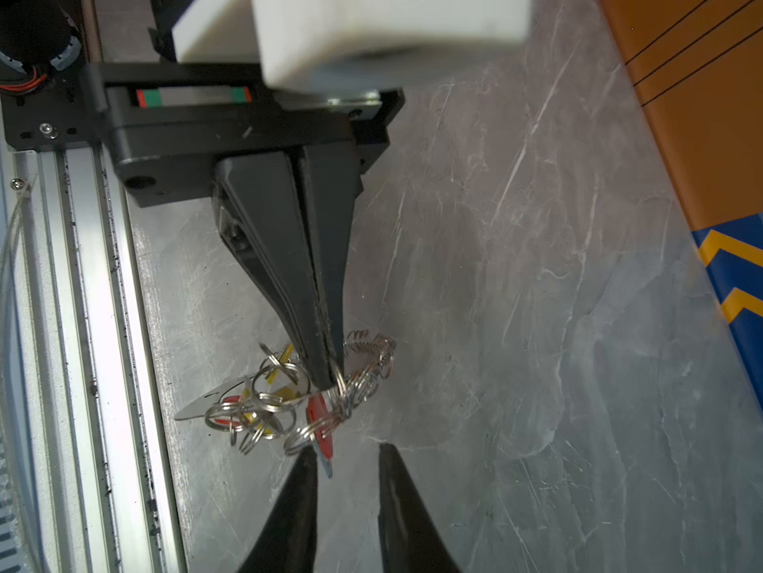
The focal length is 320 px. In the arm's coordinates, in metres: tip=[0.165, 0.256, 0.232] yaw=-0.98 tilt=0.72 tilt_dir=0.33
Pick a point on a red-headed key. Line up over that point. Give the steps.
Red-headed key: at (320, 423)
Where the gripper would land: (328, 437)
Error right in the image ≈ -0.004 m
Error up in the image ≈ 0.005 m
Image right, in the arm's axes = (cos(yaw), sin(yaw)) = (cos(-0.98), sin(-0.98)) = (0.557, -0.830)
Image up, in the arm's axes = (-sin(yaw), cos(yaw)) = (0.830, 0.557)
Move = error right × image right + error up × image up = -0.004 × (0.557, -0.830) + 0.005 × (0.830, 0.557) = (0.002, 0.006) m
New position = tip + move = (0.165, 0.256) + (0.002, 0.006) = (0.167, 0.262) m
Length of the move = √(0.002² + 0.006²) = 0.006 m
Lined up before moving (within 0.02 m)? 0.006 < 0.02, so yes
